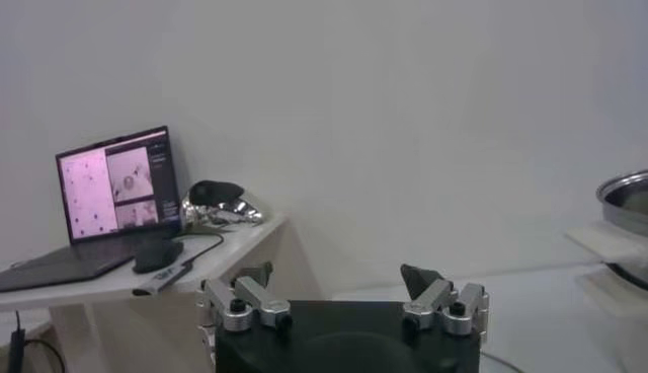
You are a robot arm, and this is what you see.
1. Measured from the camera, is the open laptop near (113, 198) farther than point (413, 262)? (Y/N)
Y
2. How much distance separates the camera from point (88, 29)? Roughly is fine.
84 centimeters
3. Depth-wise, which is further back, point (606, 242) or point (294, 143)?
Point (294, 143)
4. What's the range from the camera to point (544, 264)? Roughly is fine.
66 centimeters
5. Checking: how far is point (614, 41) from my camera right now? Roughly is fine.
59 centimeters
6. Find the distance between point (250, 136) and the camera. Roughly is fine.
78 centimeters
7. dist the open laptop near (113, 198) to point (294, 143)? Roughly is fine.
50 centimeters
